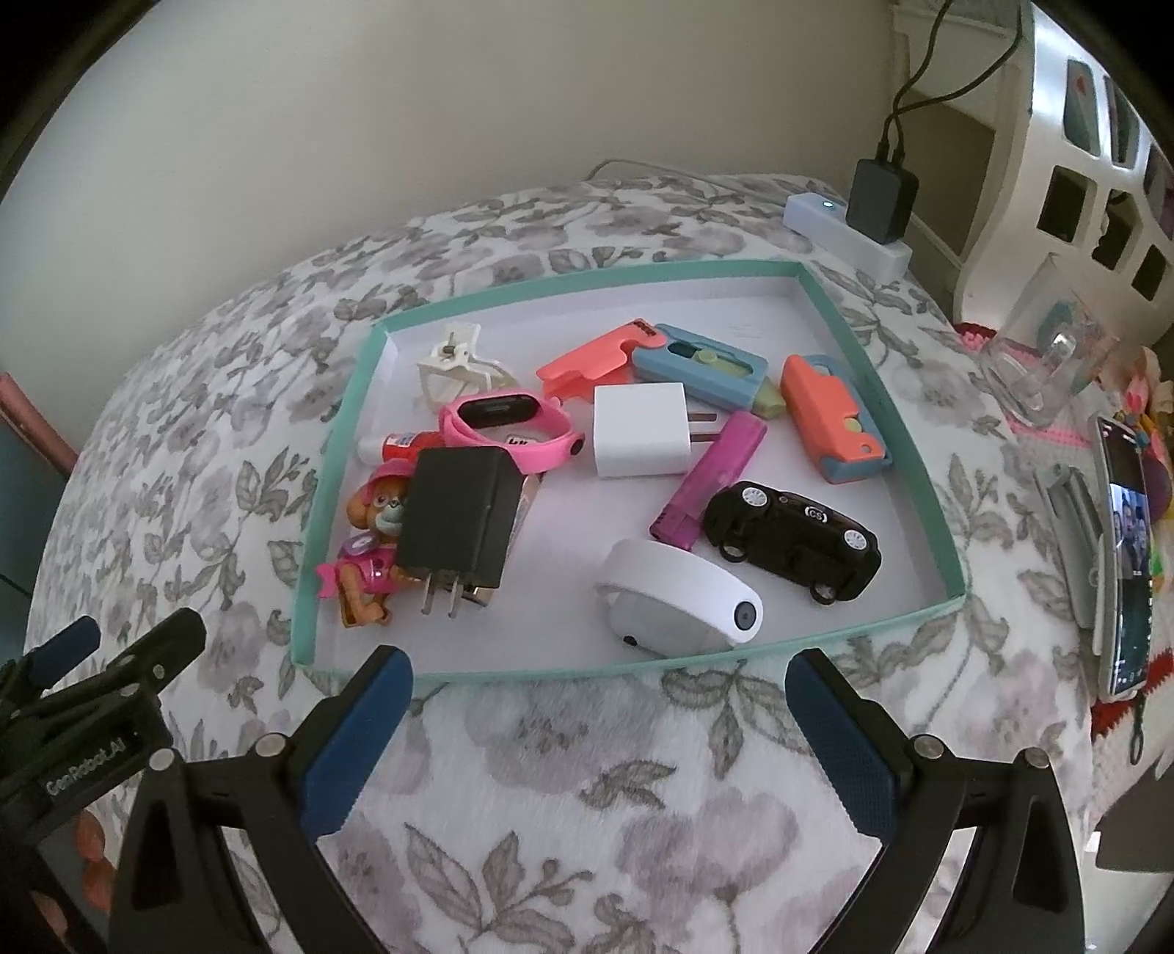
The black wall charger is not as close as the white plug adapter to which side edge of the photo, left or right?
a: left
b: right
b: right

If this photo were printed on thin paper and held up to a light, would the white plug adapter look to the left or right of the black wall charger when seen from the front?
a: left
b: right
b: right

